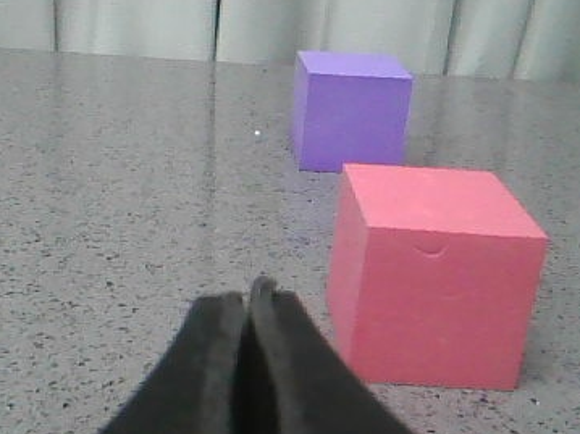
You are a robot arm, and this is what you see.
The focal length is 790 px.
Assume the gripper stays where it is. Does the purple cube at x=351, y=97 need to move right to align with it? Answer: No
Which 3D move takes the purple cube at x=351, y=97 to the pink-red cube at x=438, y=250, stated as camera left/right, up/down and forward/back distances? (in centimeters) Answer: 0.2 cm to the right, 6.8 cm down, 19.6 cm back
